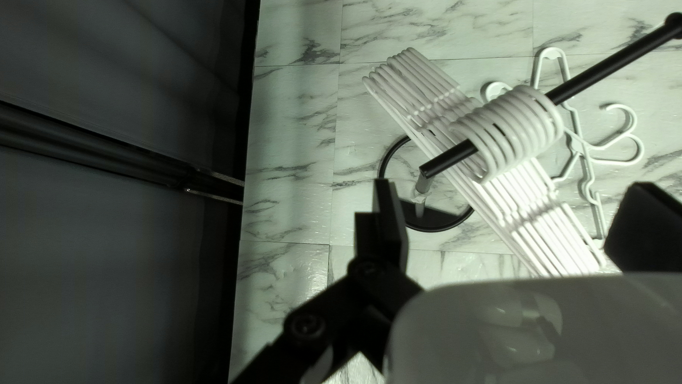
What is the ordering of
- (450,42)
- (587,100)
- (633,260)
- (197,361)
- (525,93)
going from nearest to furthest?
(633,260) < (525,93) < (587,100) < (450,42) < (197,361)

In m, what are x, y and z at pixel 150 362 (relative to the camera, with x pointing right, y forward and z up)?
(-0.295, 0.600, -0.263)

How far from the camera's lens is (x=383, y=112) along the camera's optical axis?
2.103ft

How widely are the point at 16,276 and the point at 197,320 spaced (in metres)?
0.352

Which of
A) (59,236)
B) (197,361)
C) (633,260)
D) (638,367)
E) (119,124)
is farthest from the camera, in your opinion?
(197,361)

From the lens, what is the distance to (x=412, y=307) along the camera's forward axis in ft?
0.267

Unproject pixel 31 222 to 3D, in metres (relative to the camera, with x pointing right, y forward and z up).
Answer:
(-0.339, 0.431, -0.034)

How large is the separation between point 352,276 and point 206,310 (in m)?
0.725

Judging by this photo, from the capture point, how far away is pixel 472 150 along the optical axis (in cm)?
26.7

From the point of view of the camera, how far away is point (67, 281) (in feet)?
1.540

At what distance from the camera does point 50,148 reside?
1.458 ft

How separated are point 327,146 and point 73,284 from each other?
15.67 inches

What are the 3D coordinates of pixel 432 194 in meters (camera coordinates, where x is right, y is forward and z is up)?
(0.142, 0.606, -0.004)

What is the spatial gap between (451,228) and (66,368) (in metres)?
0.535

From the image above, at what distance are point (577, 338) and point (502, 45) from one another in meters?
0.640

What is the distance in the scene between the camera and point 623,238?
0.459 ft

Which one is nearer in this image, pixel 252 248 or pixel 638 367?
pixel 638 367

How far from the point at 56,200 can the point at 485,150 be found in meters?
0.473

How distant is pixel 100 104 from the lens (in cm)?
50.7

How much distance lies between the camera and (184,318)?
0.687 metres

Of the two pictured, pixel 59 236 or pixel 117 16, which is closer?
pixel 59 236

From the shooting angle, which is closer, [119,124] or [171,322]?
[119,124]

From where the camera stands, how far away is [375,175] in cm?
62.8
